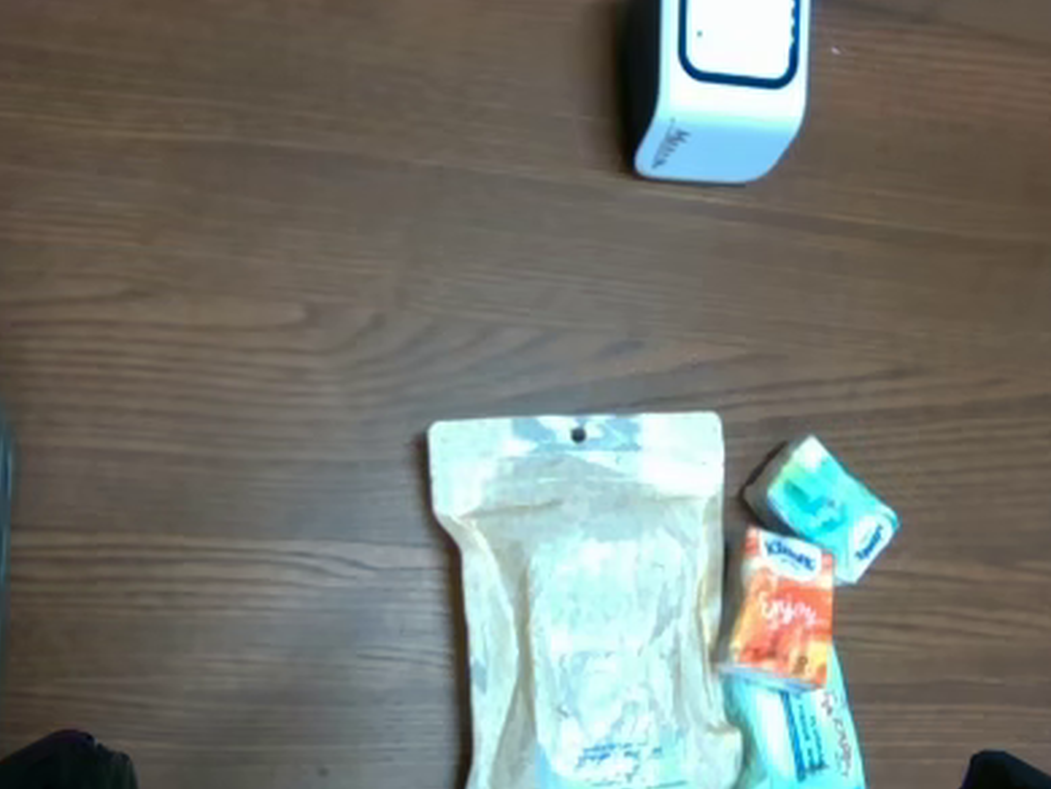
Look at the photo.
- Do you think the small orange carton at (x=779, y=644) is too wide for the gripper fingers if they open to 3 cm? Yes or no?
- Yes.
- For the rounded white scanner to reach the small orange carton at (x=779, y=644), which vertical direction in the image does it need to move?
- Down.
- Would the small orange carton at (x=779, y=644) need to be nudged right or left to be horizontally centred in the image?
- Left.
